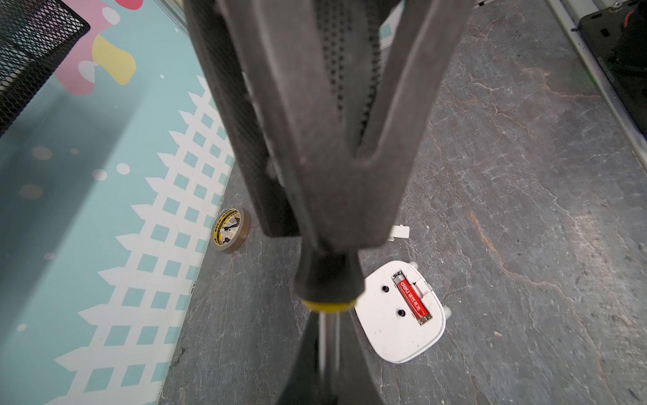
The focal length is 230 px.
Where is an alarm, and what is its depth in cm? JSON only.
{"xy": [388, 332], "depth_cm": 25.4}
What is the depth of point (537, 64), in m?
0.339
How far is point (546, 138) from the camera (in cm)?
29.3
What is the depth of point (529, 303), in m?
0.237
